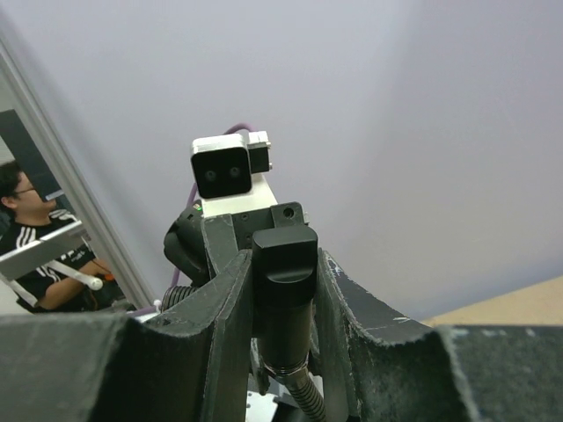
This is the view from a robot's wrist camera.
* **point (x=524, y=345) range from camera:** 3.2 cm
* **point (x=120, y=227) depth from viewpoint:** 66.8 cm
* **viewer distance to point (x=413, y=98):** 60.5 cm
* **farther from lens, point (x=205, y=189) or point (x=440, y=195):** point (x=440, y=195)
